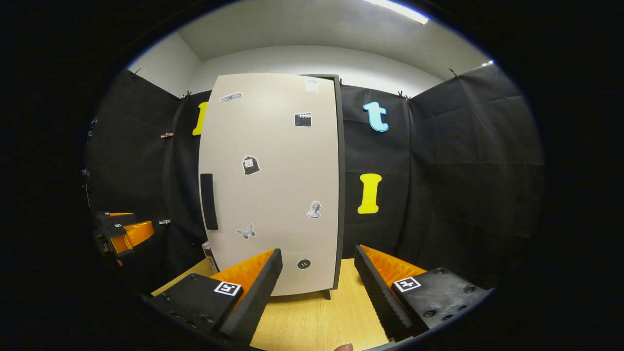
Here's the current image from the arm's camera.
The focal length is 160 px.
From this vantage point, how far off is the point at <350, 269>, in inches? Around 25.9 inches
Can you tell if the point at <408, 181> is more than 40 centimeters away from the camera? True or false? True
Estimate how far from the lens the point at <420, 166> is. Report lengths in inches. Around 35.2 inches
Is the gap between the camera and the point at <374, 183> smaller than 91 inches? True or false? True
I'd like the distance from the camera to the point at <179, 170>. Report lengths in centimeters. Around 67.3 centimeters
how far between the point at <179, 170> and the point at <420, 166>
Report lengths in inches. Around 61.5 inches
